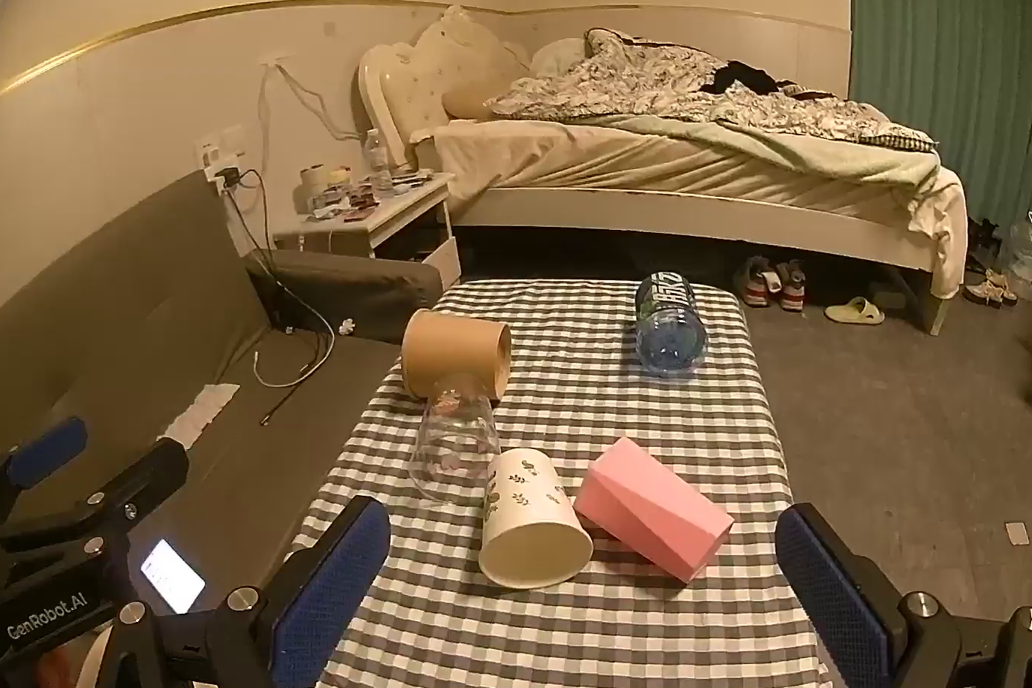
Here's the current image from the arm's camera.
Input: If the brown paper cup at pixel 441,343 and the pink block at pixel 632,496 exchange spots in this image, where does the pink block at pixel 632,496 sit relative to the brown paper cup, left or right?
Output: Left
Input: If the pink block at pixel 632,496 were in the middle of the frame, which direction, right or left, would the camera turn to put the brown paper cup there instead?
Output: Left
